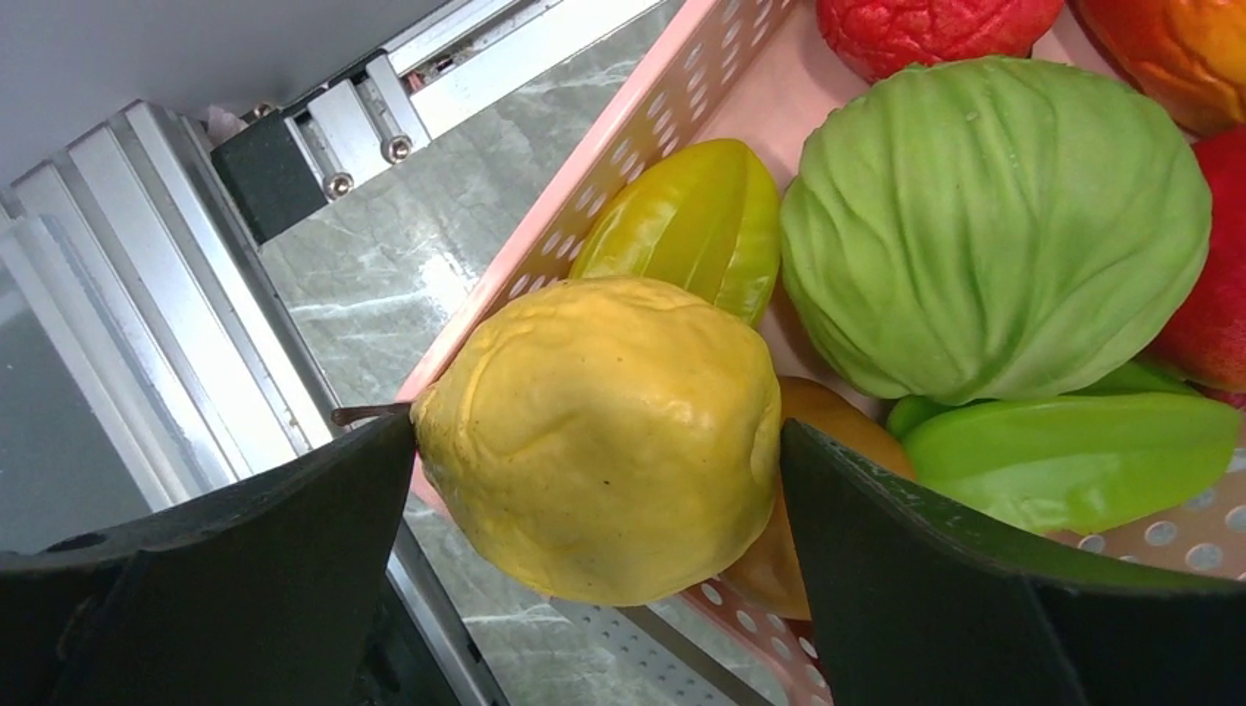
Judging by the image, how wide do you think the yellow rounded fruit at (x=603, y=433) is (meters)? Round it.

about 0.08 meters

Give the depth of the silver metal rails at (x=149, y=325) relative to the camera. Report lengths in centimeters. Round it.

about 26 centimeters

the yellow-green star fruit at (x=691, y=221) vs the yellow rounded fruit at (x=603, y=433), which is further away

the yellow-green star fruit

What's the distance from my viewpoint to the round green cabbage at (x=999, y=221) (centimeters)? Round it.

about 13 centimeters

